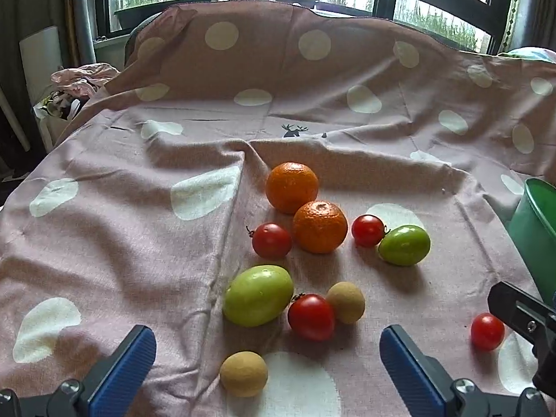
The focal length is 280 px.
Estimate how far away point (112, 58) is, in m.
0.797
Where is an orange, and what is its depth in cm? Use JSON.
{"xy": [292, 183], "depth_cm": 22.8}
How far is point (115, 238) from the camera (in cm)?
20.2
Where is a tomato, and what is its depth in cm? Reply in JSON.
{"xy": [309, 314], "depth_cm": 16.3}
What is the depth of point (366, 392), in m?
0.150
